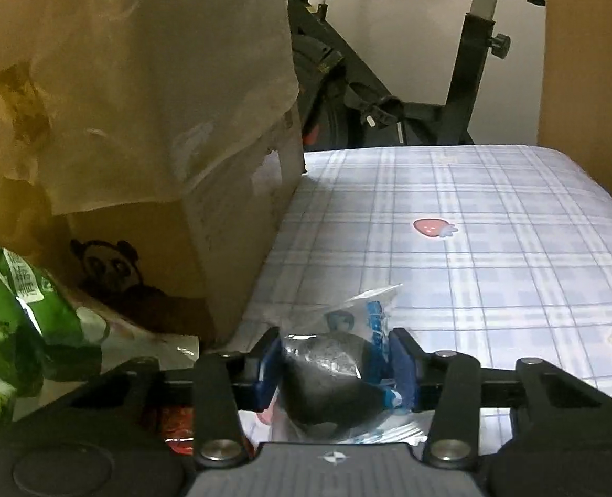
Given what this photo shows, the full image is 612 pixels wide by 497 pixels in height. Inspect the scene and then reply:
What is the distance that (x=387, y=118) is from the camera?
2.526ft

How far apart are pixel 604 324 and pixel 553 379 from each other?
0.465 ft

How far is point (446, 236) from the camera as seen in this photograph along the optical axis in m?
0.256

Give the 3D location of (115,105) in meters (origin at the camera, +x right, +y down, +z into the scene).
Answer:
(-0.071, -0.052, 0.127)

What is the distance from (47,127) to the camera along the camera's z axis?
138 millimetres

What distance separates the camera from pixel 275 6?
227 mm

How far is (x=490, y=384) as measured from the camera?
0.082 m

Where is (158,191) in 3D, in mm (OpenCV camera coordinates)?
(-58, -22, 146)

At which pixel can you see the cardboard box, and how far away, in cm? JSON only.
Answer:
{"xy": [128, 103], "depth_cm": 12.6}

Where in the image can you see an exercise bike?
(386, 97)

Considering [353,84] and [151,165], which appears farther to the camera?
[353,84]

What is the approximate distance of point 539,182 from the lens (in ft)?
1.016

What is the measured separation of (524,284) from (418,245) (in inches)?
2.91

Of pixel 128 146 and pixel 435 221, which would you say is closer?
pixel 128 146

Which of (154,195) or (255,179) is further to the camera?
(255,179)

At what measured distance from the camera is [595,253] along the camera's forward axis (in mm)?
217

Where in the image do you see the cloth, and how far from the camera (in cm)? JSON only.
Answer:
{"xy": [495, 260], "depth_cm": 22.7}

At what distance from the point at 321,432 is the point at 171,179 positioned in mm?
104

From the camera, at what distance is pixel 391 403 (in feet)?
0.373

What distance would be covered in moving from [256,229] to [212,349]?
7.6 centimetres
